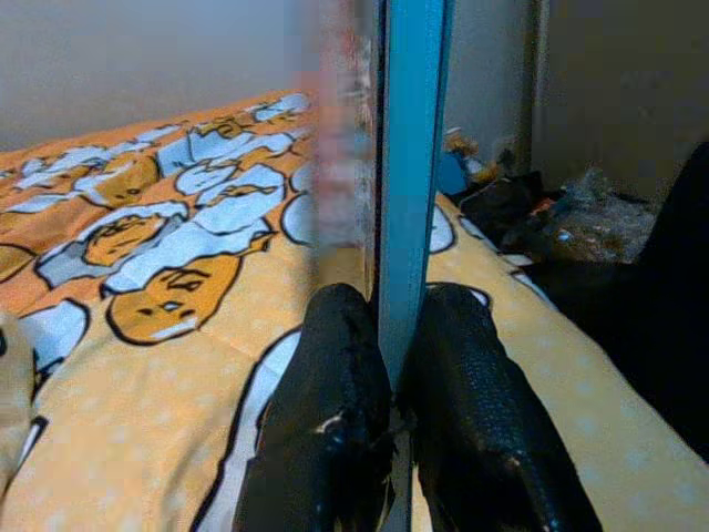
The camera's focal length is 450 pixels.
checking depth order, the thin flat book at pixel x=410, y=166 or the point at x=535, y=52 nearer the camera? The thin flat book at pixel x=410, y=166.
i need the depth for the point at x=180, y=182 73.3 cm.
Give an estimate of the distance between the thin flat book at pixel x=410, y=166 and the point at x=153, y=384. 33.1 cm.
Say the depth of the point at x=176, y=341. 37.7 cm.
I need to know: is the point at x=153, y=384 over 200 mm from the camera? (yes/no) Yes.
